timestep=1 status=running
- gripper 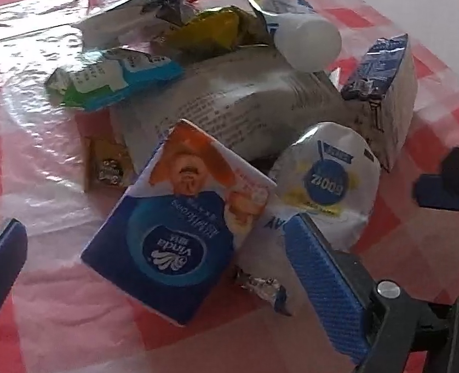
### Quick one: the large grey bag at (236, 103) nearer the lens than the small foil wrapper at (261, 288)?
No

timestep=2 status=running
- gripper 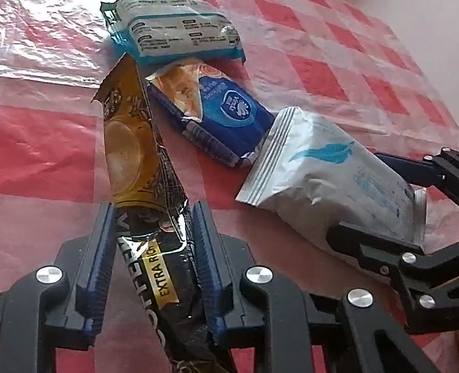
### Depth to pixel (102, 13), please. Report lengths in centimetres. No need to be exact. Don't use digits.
Twenty centimetres

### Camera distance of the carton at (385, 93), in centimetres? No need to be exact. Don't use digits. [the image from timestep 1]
Nineteen centimetres

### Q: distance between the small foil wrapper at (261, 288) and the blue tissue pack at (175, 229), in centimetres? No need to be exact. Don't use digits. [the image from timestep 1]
Five centimetres

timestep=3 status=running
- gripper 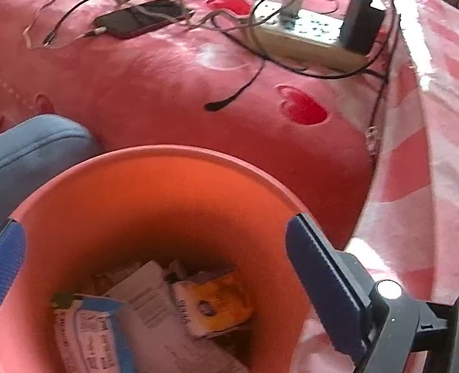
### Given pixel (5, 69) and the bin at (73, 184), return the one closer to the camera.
The bin at (73, 184)

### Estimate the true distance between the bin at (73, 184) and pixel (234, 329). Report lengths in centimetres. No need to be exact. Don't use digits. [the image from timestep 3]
Eighteen centimetres

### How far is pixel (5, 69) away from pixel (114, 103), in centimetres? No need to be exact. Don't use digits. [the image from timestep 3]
Twenty centimetres

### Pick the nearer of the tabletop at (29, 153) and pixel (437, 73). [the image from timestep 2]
The tabletop at (29, 153)

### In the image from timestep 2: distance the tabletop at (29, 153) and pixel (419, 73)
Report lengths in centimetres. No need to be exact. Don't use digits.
Fifty-seven centimetres

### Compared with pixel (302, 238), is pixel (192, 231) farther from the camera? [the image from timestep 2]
No

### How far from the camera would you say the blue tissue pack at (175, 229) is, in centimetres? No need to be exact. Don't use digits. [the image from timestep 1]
Thirteen centimetres

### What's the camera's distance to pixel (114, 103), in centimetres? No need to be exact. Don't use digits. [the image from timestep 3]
Thirty-three centimetres

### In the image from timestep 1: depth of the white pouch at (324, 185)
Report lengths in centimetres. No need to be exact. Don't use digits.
Seventeen centimetres

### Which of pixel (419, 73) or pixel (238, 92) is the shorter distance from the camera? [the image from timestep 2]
Pixel (238, 92)

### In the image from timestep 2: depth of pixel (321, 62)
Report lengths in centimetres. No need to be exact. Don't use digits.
Thirty-three centimetres

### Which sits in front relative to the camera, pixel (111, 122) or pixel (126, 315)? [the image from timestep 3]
Pixel (126, 315)

